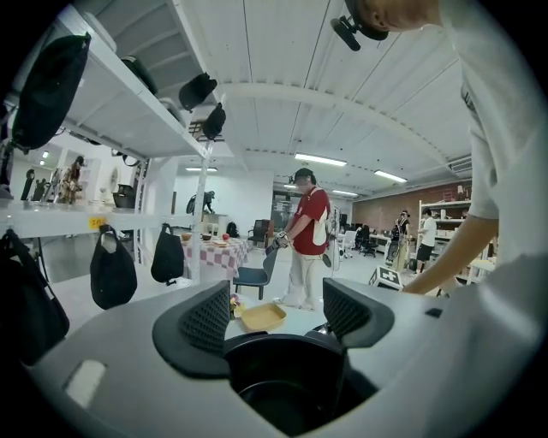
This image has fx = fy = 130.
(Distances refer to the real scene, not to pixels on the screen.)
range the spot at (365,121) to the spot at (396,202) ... 3.8 meters.
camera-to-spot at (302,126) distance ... 2.2 meters.
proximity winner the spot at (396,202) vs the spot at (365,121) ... The spot at (365,121).
